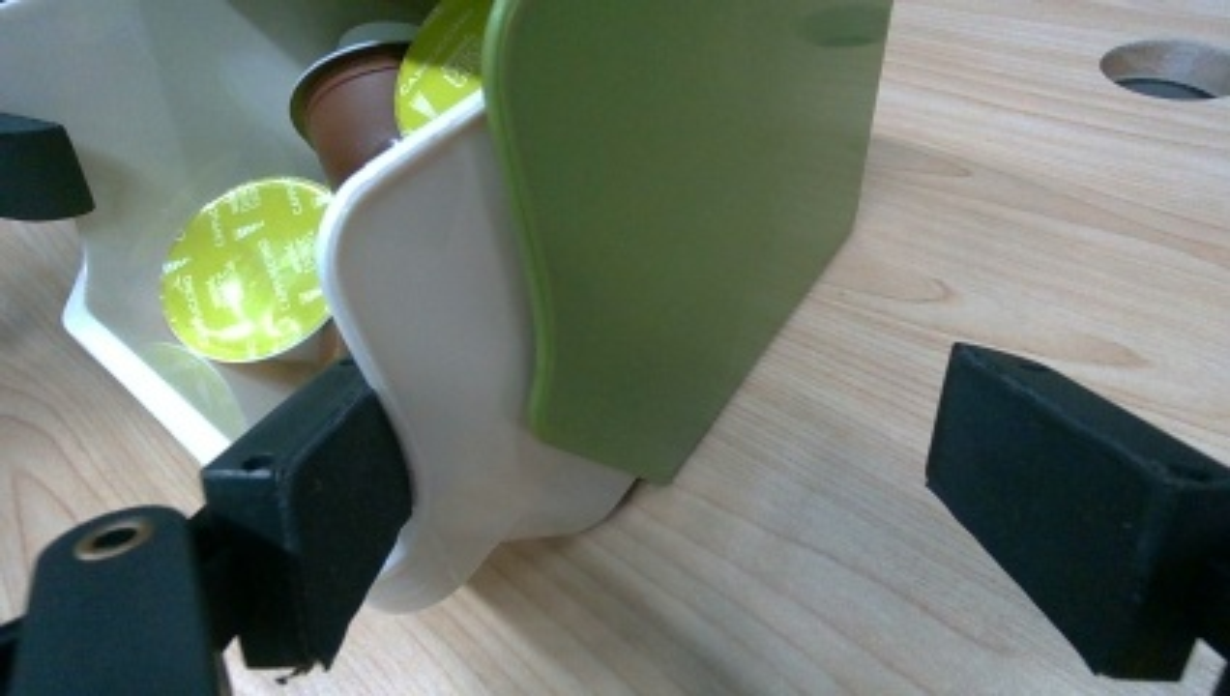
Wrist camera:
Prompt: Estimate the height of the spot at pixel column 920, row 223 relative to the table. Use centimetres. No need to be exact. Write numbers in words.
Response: zero centimetres

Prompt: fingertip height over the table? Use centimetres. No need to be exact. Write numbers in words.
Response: six centimetres

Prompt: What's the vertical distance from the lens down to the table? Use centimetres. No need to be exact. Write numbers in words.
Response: fifteen centimetres

